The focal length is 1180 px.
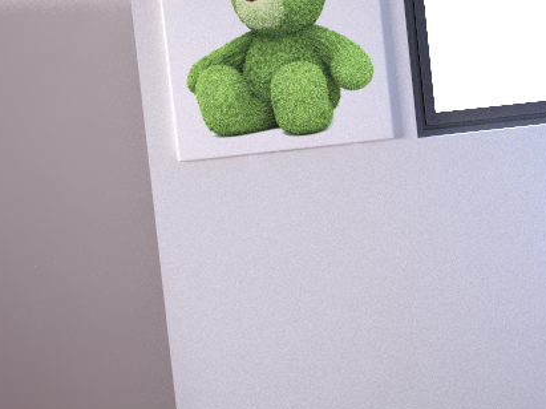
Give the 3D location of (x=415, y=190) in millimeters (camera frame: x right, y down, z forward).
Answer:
(296, -30, 2464)

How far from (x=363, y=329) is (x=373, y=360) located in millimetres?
68

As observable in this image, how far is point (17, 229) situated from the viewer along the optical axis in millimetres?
2782

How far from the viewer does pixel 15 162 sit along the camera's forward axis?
2770mm

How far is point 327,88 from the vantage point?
242 centimetres

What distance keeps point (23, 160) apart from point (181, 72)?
0.57m

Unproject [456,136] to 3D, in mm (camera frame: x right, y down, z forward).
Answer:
(382, -143, 2460)

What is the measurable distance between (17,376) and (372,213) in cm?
97

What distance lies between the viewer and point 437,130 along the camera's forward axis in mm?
2494

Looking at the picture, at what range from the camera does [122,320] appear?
2.81m

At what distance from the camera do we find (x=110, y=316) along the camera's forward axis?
2809mm

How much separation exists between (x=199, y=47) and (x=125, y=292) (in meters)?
0.70

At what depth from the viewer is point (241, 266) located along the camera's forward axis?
2451 millimetres

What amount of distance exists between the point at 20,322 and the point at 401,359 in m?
0.93

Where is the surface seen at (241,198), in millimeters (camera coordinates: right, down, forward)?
(-67, -13, 2442)

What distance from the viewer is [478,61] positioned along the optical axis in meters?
2.52

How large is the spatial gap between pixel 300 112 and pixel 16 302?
87 centimetres

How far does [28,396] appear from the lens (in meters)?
2.81
